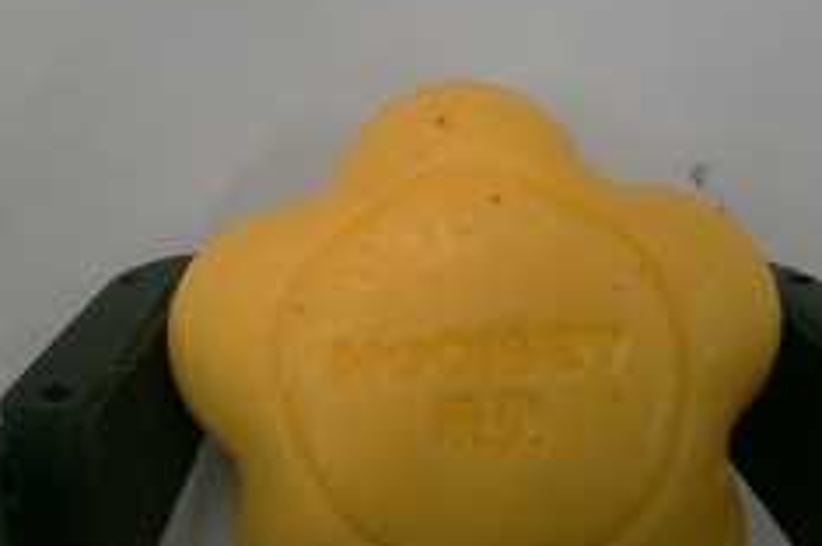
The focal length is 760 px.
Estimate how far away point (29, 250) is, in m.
0.113
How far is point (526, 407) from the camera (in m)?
0.064
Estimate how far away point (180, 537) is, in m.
0.100
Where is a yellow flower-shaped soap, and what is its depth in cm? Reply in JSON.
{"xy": [473, 337], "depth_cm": 6.4}
